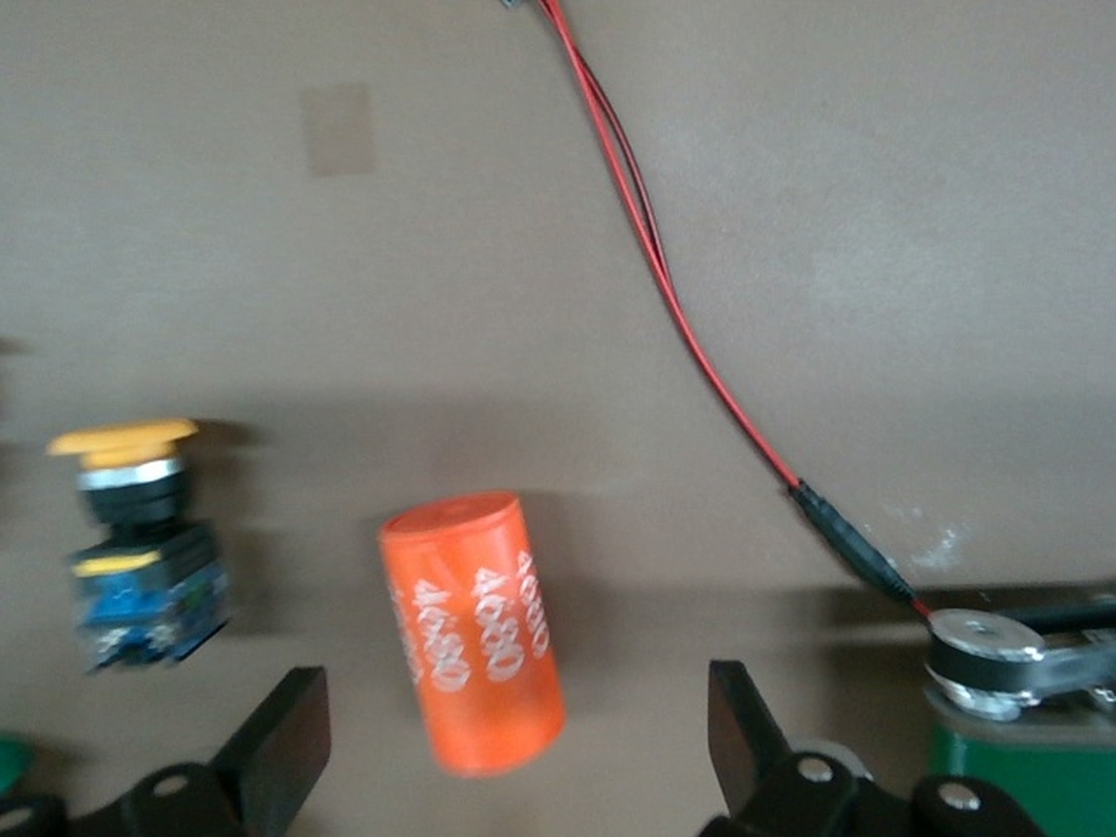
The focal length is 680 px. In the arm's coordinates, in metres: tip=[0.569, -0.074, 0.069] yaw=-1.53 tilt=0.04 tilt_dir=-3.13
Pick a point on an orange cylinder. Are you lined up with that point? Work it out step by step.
Orange cylinder: at (475, 630)
Going straight down, the gripper lands at: (531, 601)
Gap right in the image ≈ -0.017 m
Gap up in the image ≈ -0.005 m
Image right, in the arm's axes = (cos(yaw), sin(yaw)) = (cos(-1.53), sin(-1.53)) = (0.041, -0.999)
Image up, in the arm's axes = (-sin(yaw), cos(yaw)) = (0.999, 0.041)
Move = gap right * image right + gap up * image up = -0.017 * (0.041, -0.999) + (-0.005) * (0.999, 0.041) = (-0.006, 0.017) m
Target = tip + move = (0.569, -0.074) + (-0.006, 0.017) = (0.563, -0.057) m
Length of the move = sqrt((-0.006)^2 + 0.017^2) = 0.018 m
Lined up (within 0.02 m)? 0.018 < 0.02, so yes
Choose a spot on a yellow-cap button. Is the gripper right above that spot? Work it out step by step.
Yellow-cap button: at (136, 544)
Going straight down, the gripper lands at: (531, 601)
Gap right in the image ≈ -0.126 m
Gap up in the image ≈ 0.020 m
Image right, in the arm's axes = (cos(yaw), sin(yaw)) = (cos(-1.53), sin(-1.53)) = (0.041, -0.999)
Image up, in the arm's axes = (-sin(yaw), cos(yaw)) = (0.999, 0.041)
Move = gap right * image right + gap up * image up = -0.126 * (0.041, -0.999) + 0.020 * (0.999, 0.041) = (0.015, 0.127) m
Target = tip + move = (0.569, -0.074) + (0.015, 0.127) = (0.584, 0.053) m
Length of the move = sqrt(0.015^2 + 0.127^2) = 0.128 m
Lined up (within 0.02 m)? 0.128 >= 0.02, so no
